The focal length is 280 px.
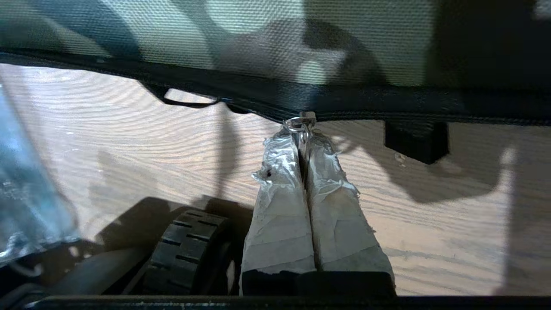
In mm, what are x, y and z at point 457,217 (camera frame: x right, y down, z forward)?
(215, 73, 320)

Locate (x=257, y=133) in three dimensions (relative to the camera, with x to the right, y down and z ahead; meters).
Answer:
(-0.021, -0.026, 0.333)

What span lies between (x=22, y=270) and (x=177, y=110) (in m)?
0.646

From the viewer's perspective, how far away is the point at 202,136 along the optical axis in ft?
1.163

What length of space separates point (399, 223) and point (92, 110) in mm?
438

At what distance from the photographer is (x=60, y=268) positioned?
62.1 cm

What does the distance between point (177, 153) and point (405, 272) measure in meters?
0.356

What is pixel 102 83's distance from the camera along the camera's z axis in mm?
359

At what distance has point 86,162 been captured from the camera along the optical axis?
1.422 feet

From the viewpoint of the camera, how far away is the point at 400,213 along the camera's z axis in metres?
0.336

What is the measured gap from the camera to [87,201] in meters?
0.480

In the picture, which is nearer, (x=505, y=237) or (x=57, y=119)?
(x=505, y=237)

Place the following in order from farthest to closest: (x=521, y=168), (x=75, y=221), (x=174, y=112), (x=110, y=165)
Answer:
(x=75, y=221) > (x=110, y=165) > (x=174, y=112) > (x=521, y=168)

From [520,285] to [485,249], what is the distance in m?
0.074

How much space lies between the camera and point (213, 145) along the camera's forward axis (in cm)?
35.6

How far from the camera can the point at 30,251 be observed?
1.623ft

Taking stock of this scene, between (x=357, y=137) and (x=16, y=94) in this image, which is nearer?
(x=357, y=137)
